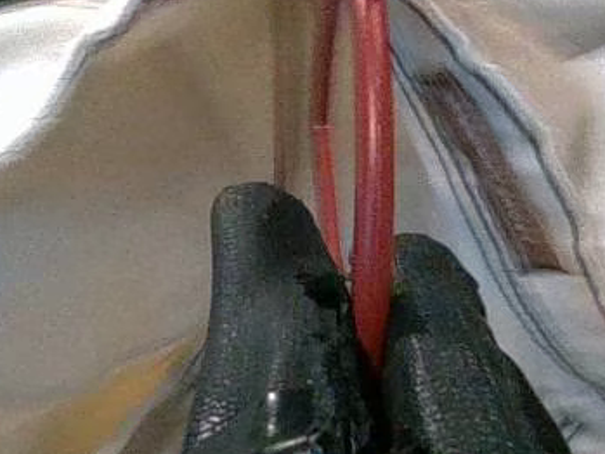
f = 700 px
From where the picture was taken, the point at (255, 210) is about 8cm away.
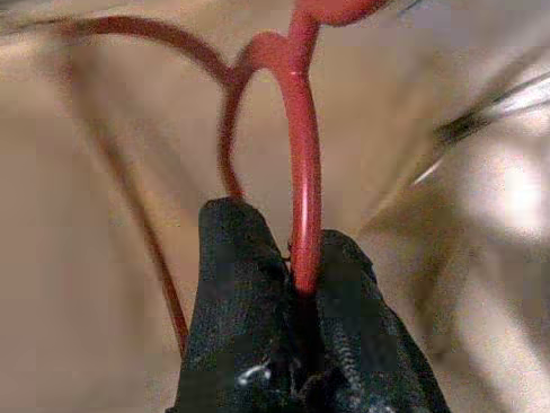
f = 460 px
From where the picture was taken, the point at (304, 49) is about 7cm away.
